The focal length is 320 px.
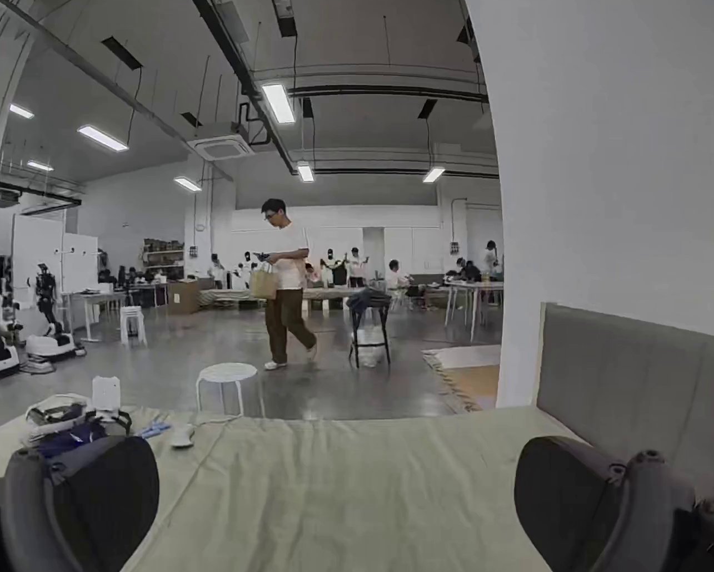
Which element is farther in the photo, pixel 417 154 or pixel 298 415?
pixel 417 154

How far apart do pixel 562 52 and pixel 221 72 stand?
712.7 centimetres

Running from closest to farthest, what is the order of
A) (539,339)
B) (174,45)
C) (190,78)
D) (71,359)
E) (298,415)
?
1. (539,339)
2. (298,415)
3. (71,359)
4. (174,45)
5. (190,78)

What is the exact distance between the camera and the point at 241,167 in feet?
27.563

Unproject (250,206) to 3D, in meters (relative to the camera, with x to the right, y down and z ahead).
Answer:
(-2.936, -2.226, 8.258)

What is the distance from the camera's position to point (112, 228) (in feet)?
25.700

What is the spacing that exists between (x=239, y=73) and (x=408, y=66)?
3938 millimetres

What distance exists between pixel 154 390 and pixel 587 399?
9.598 feet

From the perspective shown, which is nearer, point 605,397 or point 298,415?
point 605,397

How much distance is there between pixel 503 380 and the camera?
4.860ft

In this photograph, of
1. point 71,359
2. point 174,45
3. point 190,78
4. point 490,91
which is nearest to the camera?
point 490,91

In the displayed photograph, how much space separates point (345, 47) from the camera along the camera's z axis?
5162mm

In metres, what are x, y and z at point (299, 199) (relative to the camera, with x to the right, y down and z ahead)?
(-1.539, -2.359, 8.304)

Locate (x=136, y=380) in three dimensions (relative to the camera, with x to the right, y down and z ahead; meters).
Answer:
(-2.079, 0.899, 2.425)

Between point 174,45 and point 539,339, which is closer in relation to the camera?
point 539,339

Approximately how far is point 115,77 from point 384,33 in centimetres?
574.1

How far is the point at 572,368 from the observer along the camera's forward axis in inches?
32.96

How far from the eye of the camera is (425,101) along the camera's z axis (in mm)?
7438

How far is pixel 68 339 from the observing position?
109.32 inches

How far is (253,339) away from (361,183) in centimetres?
563.5

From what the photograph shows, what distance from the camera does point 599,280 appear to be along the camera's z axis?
0.806m

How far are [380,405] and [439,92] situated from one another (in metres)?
4.656

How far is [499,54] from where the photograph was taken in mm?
1235
